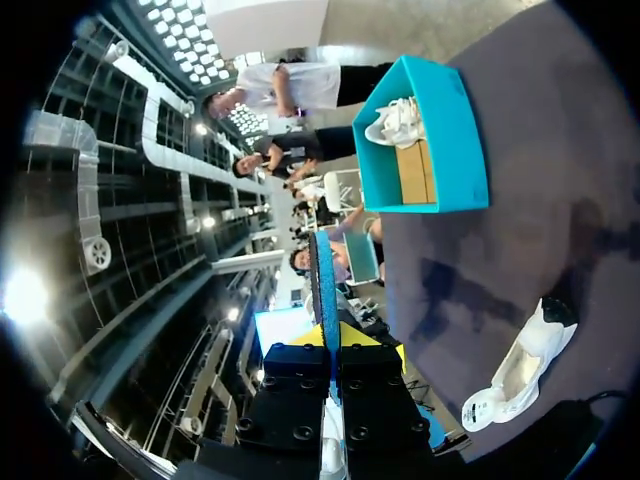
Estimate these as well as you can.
Prompt: If I'm looking through this camera, how far away is the spot at pixel (485,341)? In inches, please. No need to be exact. Format: JSON
Response: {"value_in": 14}

Prompt: What distance separates the spot at pixel (466,278) from the camera? In inches, please. No need to be exact. Format: JSON
Response: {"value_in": 16}

Prompt: Estimate how far from the lens the spot at pixel (249,356) is. In inches, please. No need to be exact. Format: JSON
Response: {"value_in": 215}

